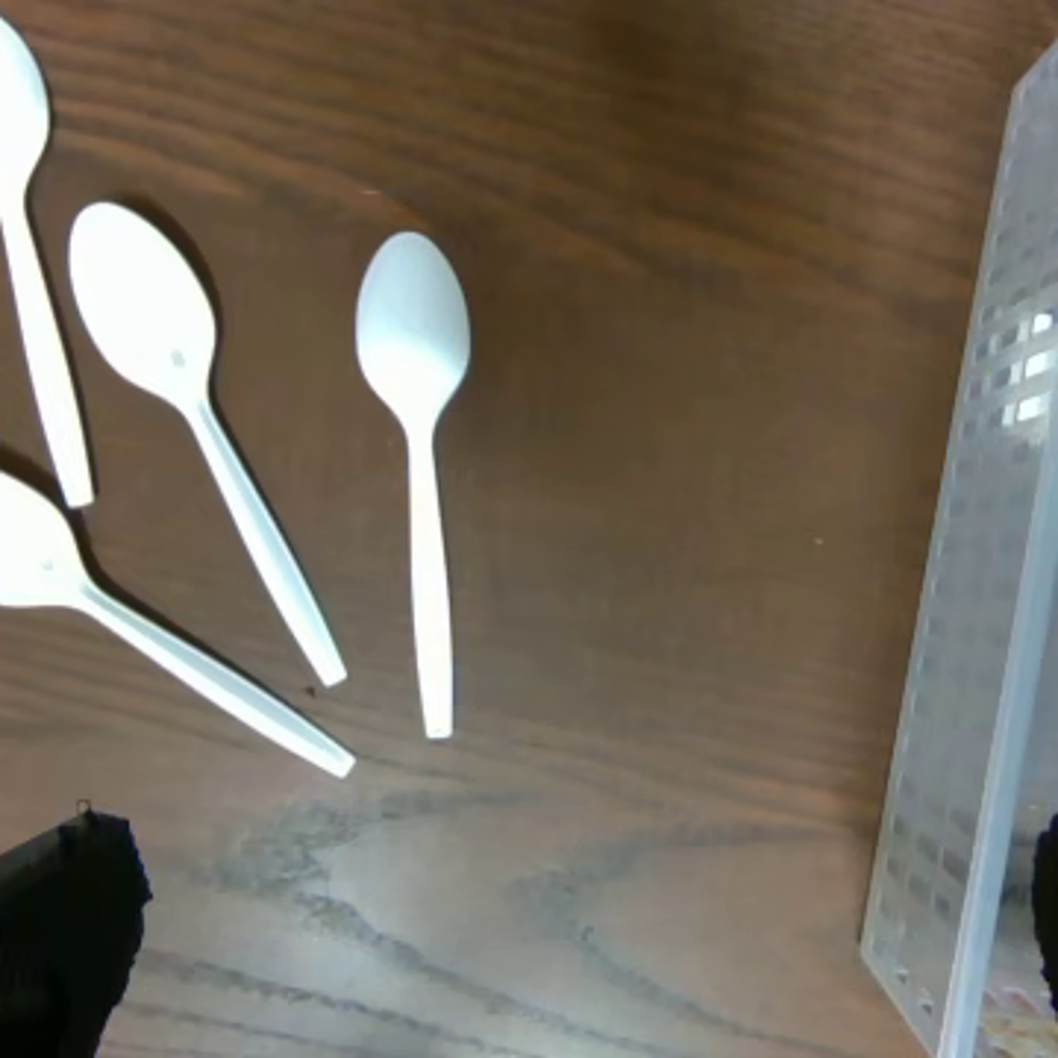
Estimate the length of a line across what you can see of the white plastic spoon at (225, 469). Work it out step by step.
Actual size: about 17.2 cm
Edge pixels: (95, 207), (332, 683)
Size in the image = sqrt((332 - 95)^2 + (683 - 207)^2) = 532 px
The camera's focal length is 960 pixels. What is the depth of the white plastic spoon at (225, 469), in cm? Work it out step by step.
Distance from the camera = focal length * actual size / size in the image = 960 * 17.2 / 532 = 31.0 cm
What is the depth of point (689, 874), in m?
0.324
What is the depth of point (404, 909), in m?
0.315
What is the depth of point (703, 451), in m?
0.329
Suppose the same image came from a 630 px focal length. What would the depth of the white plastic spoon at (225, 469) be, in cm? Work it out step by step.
Distance from the camera = focal length * actual size / size in the image = 630 * 17.2 / 532 = 20.4 cm
